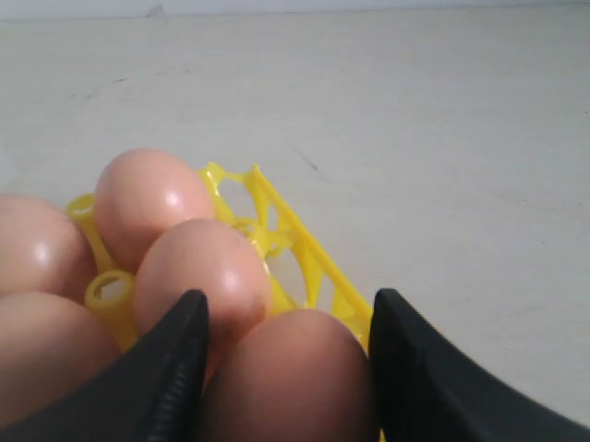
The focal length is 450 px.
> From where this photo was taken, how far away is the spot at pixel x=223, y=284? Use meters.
Roughly 0.121m
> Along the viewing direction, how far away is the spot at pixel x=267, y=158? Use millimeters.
Roughly 275mm
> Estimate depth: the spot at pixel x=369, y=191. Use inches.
Roughly 9.7in
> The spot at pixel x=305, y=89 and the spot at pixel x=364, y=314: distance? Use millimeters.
Roughly 220mm
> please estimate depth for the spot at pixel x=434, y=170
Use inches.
Roughly 10.0in
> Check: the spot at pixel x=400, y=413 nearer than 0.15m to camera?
Yes
